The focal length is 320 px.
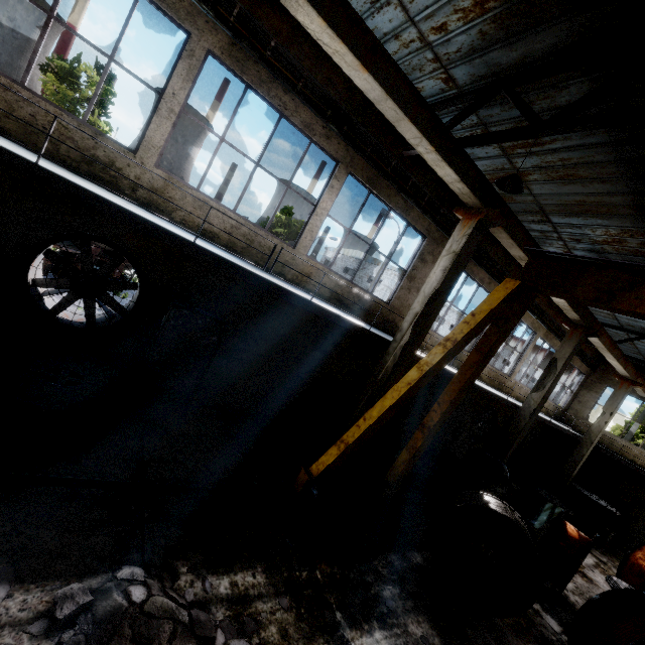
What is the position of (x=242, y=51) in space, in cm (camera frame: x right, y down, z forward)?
(-171, -577, 687)

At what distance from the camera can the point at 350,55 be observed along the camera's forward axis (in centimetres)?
506

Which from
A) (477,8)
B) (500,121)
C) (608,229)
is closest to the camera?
(477,8)

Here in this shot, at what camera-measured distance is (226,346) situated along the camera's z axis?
352 inches

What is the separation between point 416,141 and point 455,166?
0.99 metres

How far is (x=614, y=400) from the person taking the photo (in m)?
16.7

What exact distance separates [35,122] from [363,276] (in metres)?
40.4

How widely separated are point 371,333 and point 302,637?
5.54 meters

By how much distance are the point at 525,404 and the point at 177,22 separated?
1534cm

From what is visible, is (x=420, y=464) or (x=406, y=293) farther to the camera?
(x=420, y=464)

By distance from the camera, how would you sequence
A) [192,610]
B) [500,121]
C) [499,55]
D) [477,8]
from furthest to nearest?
[500,121] → [499,55] → [477,8] → [192,610]

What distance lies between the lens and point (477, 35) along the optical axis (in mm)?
5672

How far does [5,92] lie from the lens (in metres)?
5.54

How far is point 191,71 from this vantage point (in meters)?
6.59

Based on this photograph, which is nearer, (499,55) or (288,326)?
(499,55)

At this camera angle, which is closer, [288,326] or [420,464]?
[288,326]

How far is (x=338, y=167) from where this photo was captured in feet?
28.5

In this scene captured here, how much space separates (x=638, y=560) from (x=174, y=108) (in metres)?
19.4

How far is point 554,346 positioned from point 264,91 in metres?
18.7

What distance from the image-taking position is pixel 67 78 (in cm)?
1692

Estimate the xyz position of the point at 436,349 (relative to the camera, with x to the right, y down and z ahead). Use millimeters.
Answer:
(2383, 556, 6719)

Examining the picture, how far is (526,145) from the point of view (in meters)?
7.52

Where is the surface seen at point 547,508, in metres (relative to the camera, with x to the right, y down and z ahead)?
(8.63, 7.12, 12.35)
